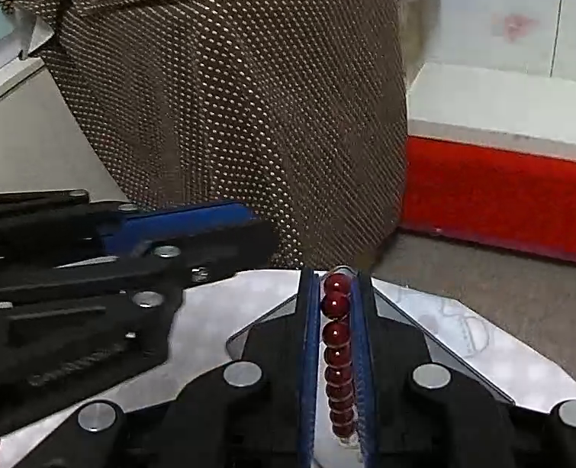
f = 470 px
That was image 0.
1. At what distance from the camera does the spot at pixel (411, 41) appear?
114.0 cm.
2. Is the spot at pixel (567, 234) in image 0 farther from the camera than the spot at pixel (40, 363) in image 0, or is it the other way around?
The spot at pixel (567, 234) in image 0.
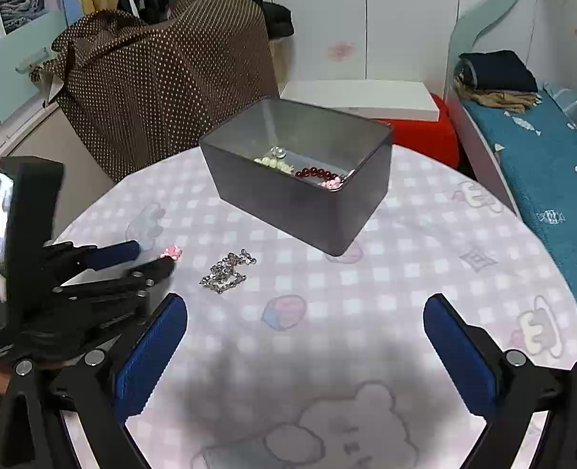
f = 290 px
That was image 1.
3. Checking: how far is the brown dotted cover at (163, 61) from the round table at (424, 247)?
60.5 cm.
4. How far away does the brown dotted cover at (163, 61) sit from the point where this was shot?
50.4 cm.
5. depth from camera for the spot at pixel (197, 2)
57.9 cm.
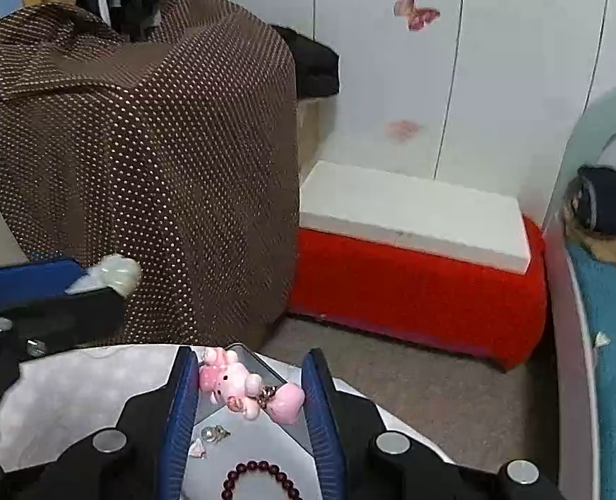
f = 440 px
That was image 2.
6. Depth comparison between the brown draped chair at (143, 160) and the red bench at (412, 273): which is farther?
The red bench.
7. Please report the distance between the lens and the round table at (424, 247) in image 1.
21.7 cm.
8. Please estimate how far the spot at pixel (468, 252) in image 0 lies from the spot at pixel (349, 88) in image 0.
65.2 cm.
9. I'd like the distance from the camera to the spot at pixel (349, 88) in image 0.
79.1 cm.
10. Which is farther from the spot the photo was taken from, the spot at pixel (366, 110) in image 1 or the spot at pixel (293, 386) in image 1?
The spot at pixel (366, 110) in image 1.
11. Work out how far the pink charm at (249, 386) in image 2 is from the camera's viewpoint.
12.0 cm.
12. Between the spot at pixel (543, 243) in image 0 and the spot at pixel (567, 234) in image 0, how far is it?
7.4 cm.
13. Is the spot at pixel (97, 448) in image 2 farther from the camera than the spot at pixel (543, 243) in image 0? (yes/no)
No.
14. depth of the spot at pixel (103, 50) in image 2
73.6 cm.
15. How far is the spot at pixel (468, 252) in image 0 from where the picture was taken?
121.8 cm.
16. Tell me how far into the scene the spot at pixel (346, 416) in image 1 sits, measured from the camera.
15.0 cm.
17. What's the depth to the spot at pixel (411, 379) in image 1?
15.7 cm.
